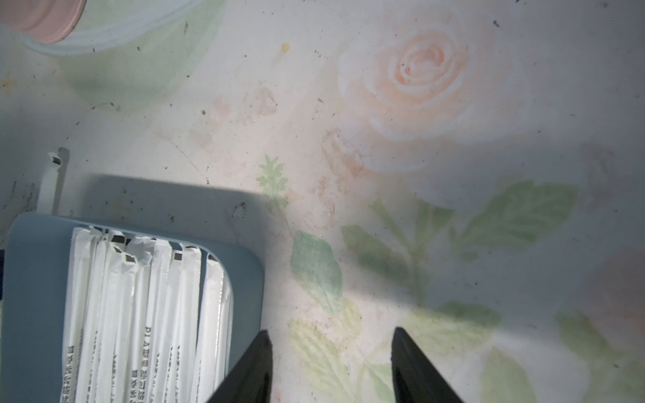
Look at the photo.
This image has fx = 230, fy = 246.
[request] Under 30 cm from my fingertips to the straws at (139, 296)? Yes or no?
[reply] yes
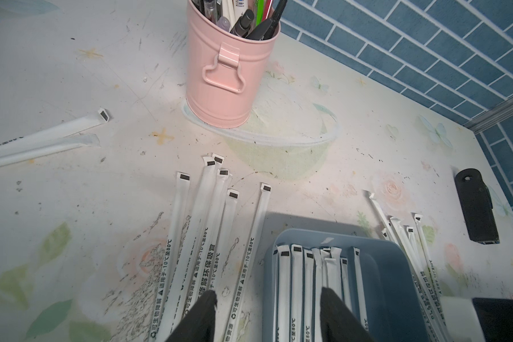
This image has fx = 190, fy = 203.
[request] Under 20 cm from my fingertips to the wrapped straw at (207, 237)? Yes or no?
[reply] yes
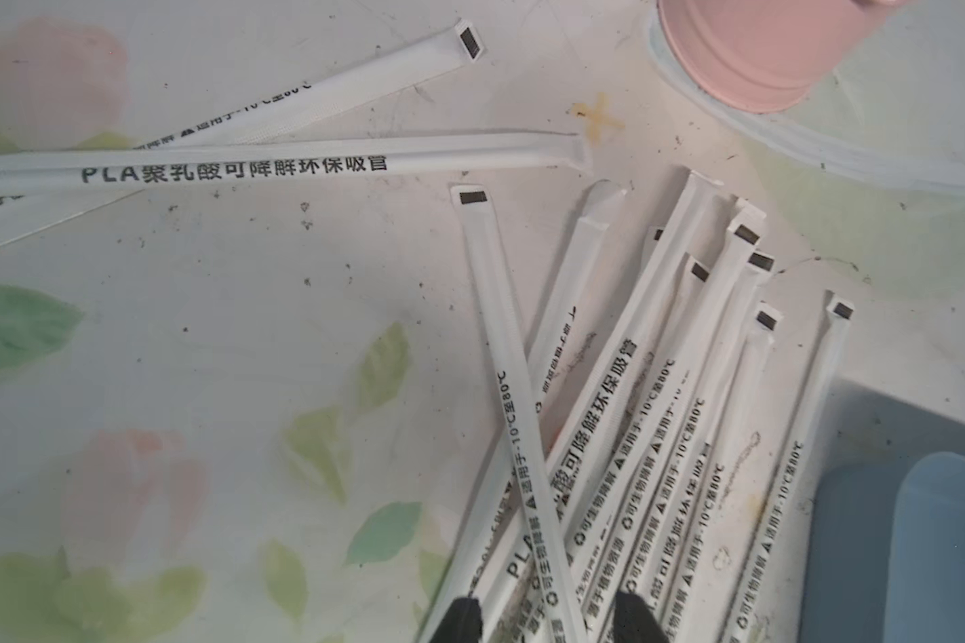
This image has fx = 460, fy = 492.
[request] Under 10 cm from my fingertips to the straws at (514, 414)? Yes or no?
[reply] yes
